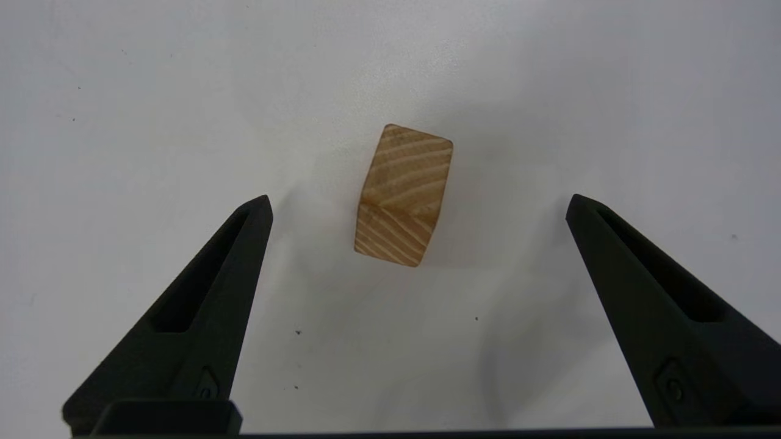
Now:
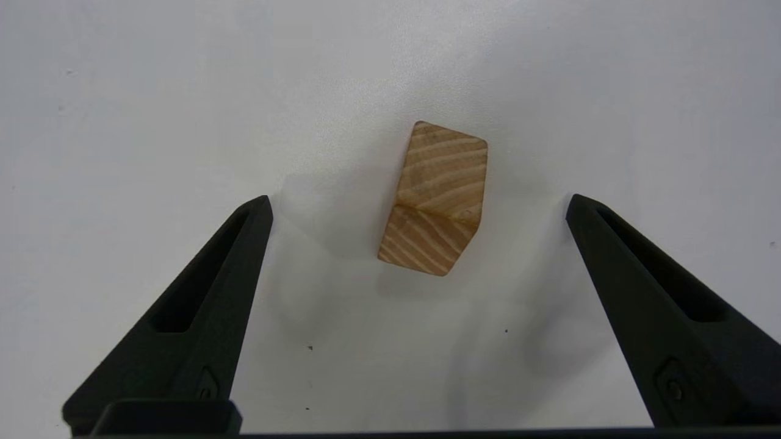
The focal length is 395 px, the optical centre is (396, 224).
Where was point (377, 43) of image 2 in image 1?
[349, 53]
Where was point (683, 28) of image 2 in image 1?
[638, 30]
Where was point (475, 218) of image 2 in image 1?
[433, 214]
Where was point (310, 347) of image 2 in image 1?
[297, 332]
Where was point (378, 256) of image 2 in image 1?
[355, 249]
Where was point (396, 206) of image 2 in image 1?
[362, 204]
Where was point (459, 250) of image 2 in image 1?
[424, 243]
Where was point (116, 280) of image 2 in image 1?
[126, 271]
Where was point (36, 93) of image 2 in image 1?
[53, 106]
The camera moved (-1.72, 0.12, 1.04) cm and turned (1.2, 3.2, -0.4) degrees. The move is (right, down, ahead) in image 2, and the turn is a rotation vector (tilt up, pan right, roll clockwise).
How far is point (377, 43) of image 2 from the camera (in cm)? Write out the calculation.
Match in image 1: (349, 53)
Lens distortion: small
Without the rotation = (349, 53) rotated by (-1.2, -3.2, 0.4) degrees = (328, 61)
Shift in x = 328 − 377 = -49 px
Pixels from centre = 328 − 396 = -68 px
Depth = (focal length × move right − pixels from centre × move ahead) ÷ shift = (395 × (-1.72) − (-68) × 1.04) ÷ (-49) = (-679.4 − (-70.72)) ÷ (-49) = -608.68 ÷ (-49) = 12.4 cm
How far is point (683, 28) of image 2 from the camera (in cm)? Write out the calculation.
Match in image 1: (638, 30)
Lens distortion: small
Without the rotation = (638, 30) rotated by (-1.2, -3.2, 0.4) degrees = (608, 48)
Shift in x = 608 − 683 = -75 px
Pixels from centre = 608 − 396 = 212 px
Depth = (focal length × move right − pixels from centre × move ahead) ÷ shift = (395 × (-1.72) − 212 × 1.04) ÷ (-75) = (-679.4 − 220.48) ÷ (-75) = -899.88 ÷ (-75) = 12.0 cm
